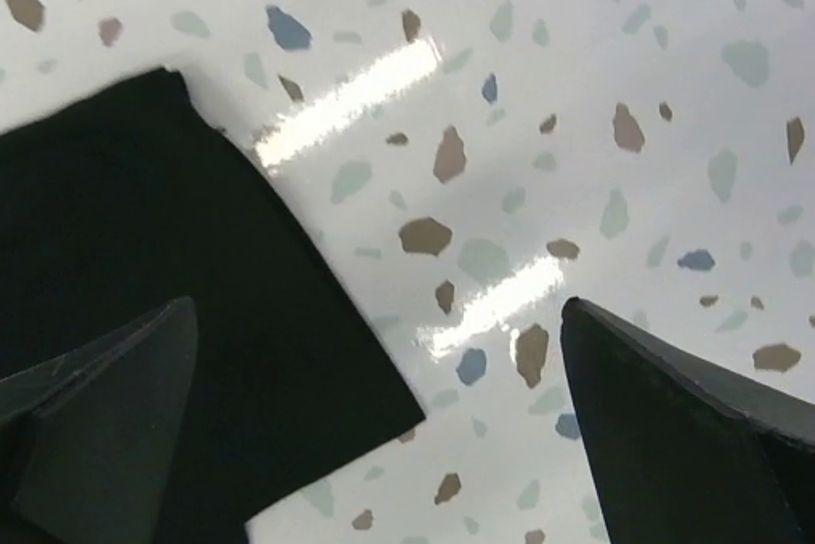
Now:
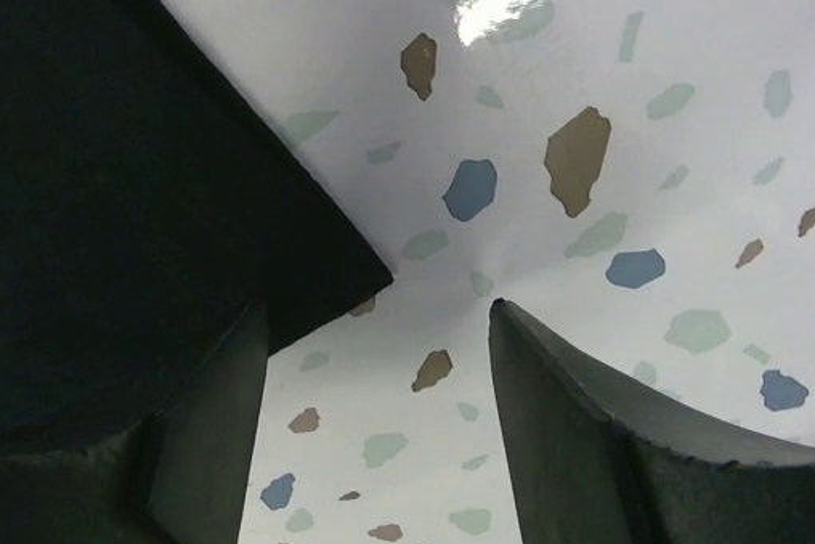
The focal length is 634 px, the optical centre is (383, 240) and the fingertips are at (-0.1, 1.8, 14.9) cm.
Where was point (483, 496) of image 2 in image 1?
out of view
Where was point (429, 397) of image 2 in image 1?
[445, 510]
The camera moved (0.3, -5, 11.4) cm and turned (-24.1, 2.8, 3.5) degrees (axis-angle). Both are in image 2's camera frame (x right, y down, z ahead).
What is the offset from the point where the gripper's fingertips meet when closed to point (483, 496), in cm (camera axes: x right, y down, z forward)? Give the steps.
In image 1: out of view, so can't triangulate
Depth by eye ≈ 19.8 cm
Right of the camera = (x - centre x) · depth / focal length = (483 - 383) · 19.8 / 634 = 3.1 cm
Down from the camera = (y - centre y) · depth / focal length = (496 - 240) · 19.8 / 634 = 8.0 cm
From the fingertips = (right, down, depth) - fingertips = (3.1, 8.0, 19.8) - (-0.1, 1.8, 14.9) = (3.2, 6.2, 4.9) cm
Between the fingers? no
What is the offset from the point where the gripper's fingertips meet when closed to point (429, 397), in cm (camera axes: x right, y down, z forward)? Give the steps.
In image 1: (445, 510)
Lens distortion: small
Corrected for the turn = (445, 510) rotated by (24.1, -2.8, -3.5) degrees = (417, 225)
Shift in y = 225 - 397 = -172 px
Pixels from centre = 225 - 240 = -15 px
Depth = (focal length · move down - pixels from centre · move ahead) / shift = (634 · (-5) - (-15) · 11.4) / (-172) = (-3170 - (-171)) / (-172) = -2999 / (-172) = 17.4 cm
Right of the camera = (x - centre x) · depth / focal length = (429 - 383) · 17.4 / 634 = 1.3 cm
Down from the camera = (y - centre y) · depth / focal length = (397 - 240) · 17.4 / 634 = 4.3 cm
From the fingertips = (right, down, depth) - fingertips = (1.3, 4.3, 17.4) - (-0.1, 1.8, 14.9) = (1.4, 2.5, 2.5) cm
Between the fingers? no
